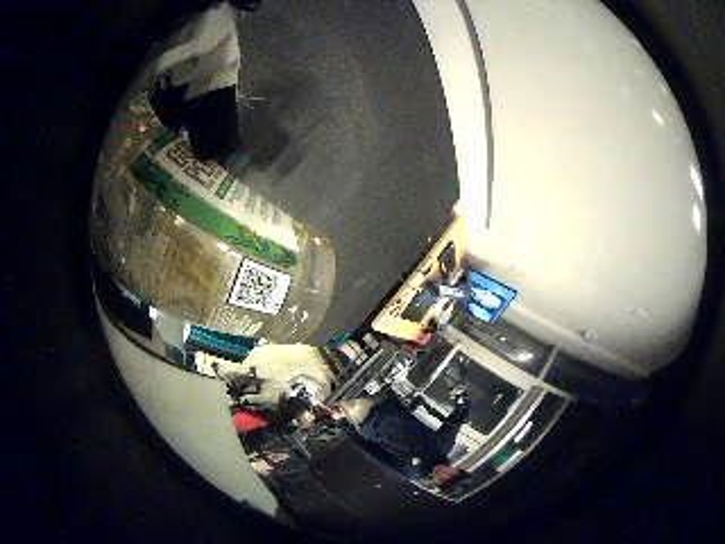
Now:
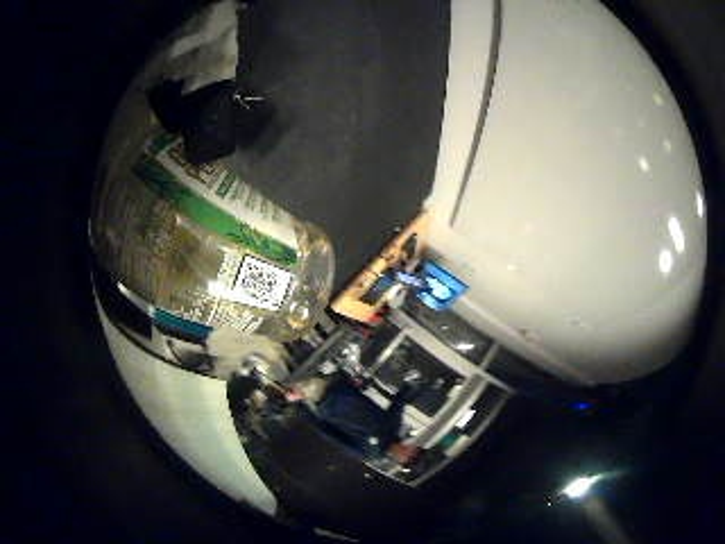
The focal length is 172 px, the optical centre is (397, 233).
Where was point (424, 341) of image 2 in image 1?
[478, 355]
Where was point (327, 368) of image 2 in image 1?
[373, 388]
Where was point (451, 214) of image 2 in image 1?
[486, 216]
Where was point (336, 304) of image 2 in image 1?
[376, 323]
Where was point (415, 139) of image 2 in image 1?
[426, 144]
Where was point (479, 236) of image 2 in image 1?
[519, 234]
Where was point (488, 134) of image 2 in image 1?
[500, 126]
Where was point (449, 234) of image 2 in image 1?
[487, 238]
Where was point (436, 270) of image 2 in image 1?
[481, 279]
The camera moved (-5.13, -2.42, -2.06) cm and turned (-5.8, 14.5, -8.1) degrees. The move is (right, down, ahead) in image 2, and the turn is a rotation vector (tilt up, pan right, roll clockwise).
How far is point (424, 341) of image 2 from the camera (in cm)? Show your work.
In image 1: (478, 355)
Lens distortion: too large to triangulate
Depth ≈ 185.1 cm
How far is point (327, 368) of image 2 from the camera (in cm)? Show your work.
In image 1: (373, 388)
Lens distortion: too large to triangulate
Depth ≈ 105.7 cm
